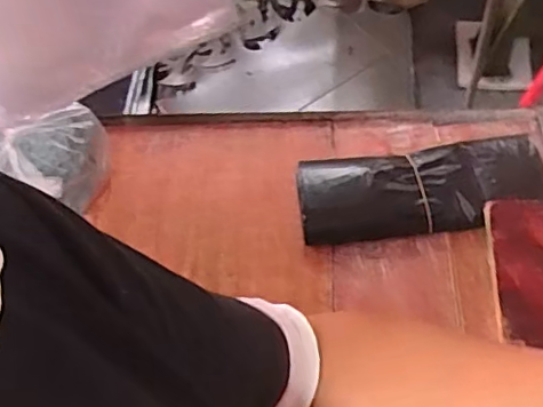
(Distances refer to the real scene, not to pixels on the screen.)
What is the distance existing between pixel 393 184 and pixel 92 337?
0.624 metres

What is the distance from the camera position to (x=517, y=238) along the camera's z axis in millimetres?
552

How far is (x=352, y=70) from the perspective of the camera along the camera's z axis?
66.99 inches

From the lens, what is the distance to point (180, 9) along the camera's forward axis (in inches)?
21.16

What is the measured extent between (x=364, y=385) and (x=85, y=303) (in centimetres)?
16.8

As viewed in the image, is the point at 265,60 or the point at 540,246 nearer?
the point at 540,246

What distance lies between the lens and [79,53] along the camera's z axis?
1.775 feet

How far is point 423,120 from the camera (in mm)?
925

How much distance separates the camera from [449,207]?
2.660 feet

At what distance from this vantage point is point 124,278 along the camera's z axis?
27.6cm

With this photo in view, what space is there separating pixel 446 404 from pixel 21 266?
0.753 feet

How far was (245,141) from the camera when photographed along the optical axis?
0.940 m

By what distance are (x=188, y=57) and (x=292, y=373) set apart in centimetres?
145.3

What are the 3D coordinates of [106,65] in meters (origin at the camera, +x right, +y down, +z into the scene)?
(-0.136, -0.114, 0.554)

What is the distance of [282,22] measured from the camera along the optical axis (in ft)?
5.888

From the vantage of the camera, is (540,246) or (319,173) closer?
(540,246)

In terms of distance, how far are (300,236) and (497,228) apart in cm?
31.3

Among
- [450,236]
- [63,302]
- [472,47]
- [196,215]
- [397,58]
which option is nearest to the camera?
[63,302]

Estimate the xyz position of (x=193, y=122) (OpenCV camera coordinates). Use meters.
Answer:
(-0.113, -0.117, 0.973)

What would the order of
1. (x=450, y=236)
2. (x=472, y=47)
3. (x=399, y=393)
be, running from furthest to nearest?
(x=472, y=47), (x=450, y=236), (x=399, y=393)

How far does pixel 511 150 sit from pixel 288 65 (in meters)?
0.968

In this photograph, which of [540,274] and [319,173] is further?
[319,173]

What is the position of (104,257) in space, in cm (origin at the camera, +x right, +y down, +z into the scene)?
(-6.7, 2.2, 27.0)
